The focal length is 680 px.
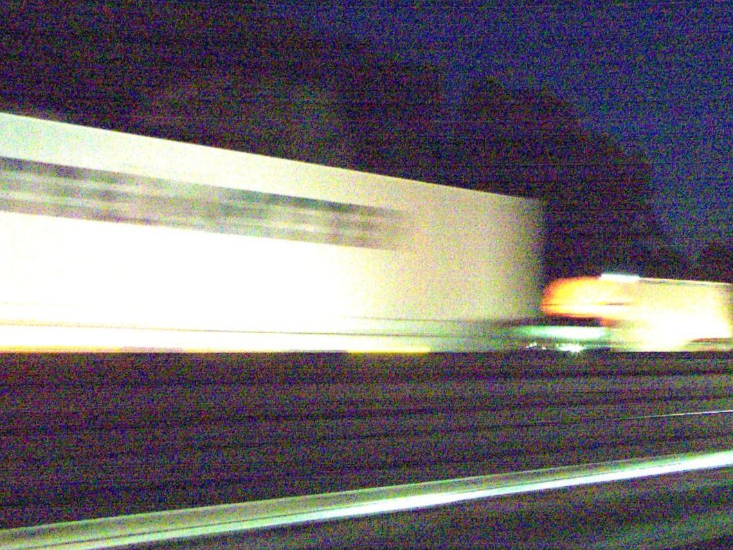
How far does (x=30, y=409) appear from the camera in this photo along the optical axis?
3285mm

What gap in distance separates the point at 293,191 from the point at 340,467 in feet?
26.3

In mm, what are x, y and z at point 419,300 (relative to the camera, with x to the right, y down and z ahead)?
(997, 450, 12550)

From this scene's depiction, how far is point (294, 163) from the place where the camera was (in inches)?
460

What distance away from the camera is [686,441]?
5.28m

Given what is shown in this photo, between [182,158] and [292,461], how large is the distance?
7858 mm

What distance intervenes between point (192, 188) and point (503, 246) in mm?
5953

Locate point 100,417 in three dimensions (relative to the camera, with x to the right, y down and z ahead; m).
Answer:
(-1.30, 0.68, 3.45)

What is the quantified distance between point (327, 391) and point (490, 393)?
1.13 metres

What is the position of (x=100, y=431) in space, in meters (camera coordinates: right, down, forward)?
(-1.27, 0.73, 3.38)

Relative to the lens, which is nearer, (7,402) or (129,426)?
(7,402)

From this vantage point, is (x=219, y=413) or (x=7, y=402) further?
(x=219, y=413)

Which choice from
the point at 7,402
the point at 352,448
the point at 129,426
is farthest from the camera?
the point at 352,448

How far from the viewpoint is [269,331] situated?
11.3 meters

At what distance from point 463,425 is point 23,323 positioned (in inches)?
301

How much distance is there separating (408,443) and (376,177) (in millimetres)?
8652

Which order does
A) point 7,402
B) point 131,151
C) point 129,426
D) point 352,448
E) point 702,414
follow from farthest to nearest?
point 131,151 > point 702,414 > point 352,448 > point 129,426 > point 7,402

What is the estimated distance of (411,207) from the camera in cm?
1260

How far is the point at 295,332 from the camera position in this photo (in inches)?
454

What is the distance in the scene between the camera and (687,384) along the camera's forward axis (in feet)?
17.4

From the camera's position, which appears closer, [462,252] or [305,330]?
[305,330]

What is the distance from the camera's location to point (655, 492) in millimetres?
5341

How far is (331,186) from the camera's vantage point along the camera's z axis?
471 inches
